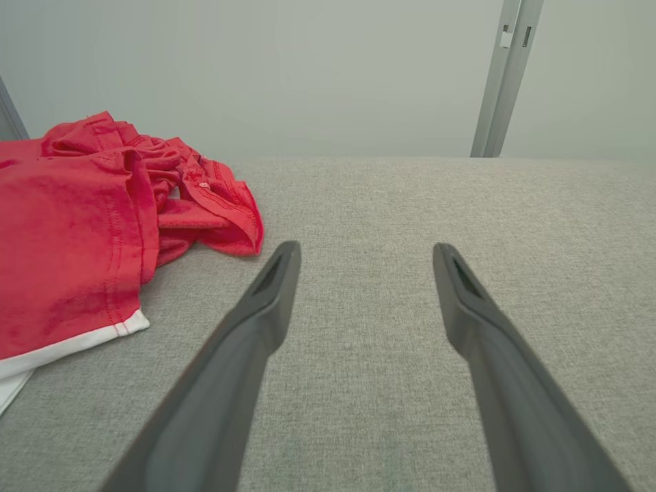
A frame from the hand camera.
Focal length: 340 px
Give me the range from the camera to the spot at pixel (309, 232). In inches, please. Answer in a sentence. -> Along the camera's viewing axis, the spot at pixel (309, 232) is 11.1 in out.
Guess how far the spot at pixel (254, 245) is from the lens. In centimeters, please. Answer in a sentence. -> The range from the camera to the spot at pixel (254, 245) is 25.0 cm.
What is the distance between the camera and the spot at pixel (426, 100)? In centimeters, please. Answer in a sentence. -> Looking through the camera, the spot at pixel (426, 100) is about 65.5 cm away.
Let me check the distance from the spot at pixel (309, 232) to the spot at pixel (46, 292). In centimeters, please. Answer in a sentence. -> The distance of the spot at pixel (309, 232) from the spot at pixel (46, 292) is about 17.2 cm.
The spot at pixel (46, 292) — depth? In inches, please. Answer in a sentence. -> The estimated depth of the spot at pixel (46, 292) from the camera is 7.7 in.
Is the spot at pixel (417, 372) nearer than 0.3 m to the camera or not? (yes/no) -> yes
